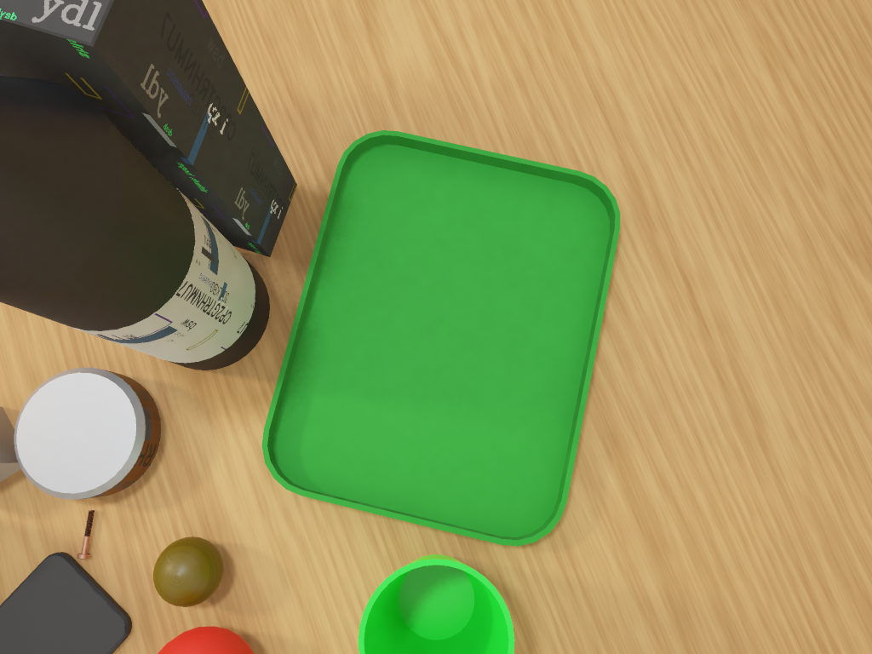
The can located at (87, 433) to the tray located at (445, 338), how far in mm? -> 243
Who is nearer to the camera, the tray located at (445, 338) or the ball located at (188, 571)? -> ball
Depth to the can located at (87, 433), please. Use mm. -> 442
